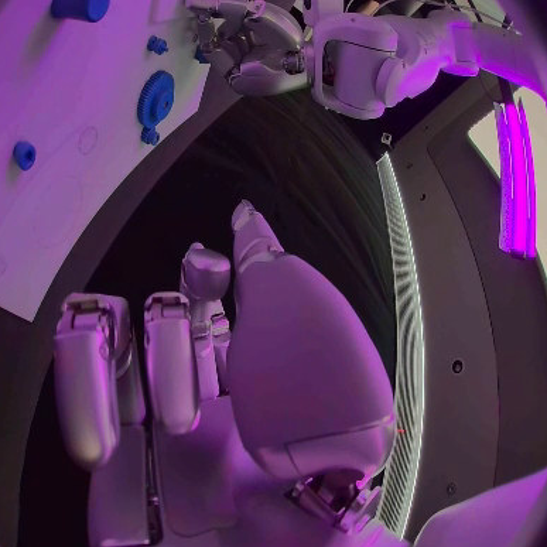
### Is the surface at (183, 126) nearer to the point the photo was taken from than the surface at (134, 173)?
a: Yes b: No
b: No

### How far off is the surface at (92, 239) from whoever took this picture?
a: 18.9 cm b: 8.9 cm
a: 18.9 cm

### From the camera, how far is the surface at (226, 173)?
a: 278.8 cm b: 139.3 cm c: 34.8 cm d: 69.6 cm
d: 69.6 cm

### Work out how far the surface at (417, 322) is from the camera's viewpoint.
a: 524.2 cm b: 1060.3 cm c: 128.1 cm d: 259.2 cm
c: 128.1 cm

